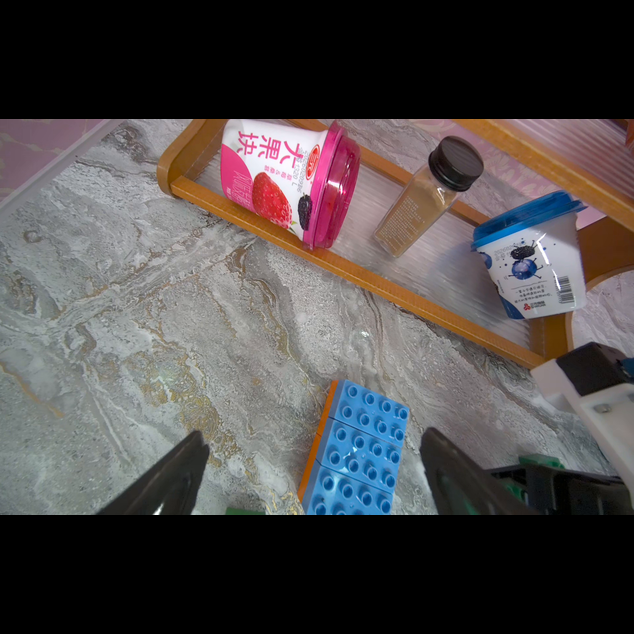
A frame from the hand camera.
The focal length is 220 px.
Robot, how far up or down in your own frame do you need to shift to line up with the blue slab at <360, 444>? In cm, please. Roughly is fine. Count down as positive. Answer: +8
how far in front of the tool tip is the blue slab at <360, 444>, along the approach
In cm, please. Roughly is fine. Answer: 5
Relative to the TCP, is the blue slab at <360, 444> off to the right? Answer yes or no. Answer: yes
